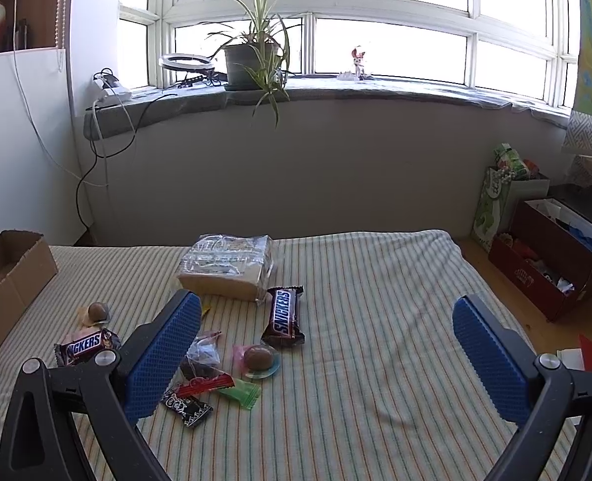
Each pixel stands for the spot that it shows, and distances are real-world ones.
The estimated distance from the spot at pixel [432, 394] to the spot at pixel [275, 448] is fourteen centimetres.
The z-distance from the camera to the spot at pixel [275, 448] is nineteen centimetres.
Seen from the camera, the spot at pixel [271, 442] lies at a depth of twenty centimetres.
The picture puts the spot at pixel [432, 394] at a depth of twenty-two centimetres.
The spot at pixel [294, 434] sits twenty centimetres from the camera.
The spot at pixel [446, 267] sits thirty-six centimetres from the camera.
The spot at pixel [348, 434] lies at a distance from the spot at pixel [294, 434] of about four centimetres.
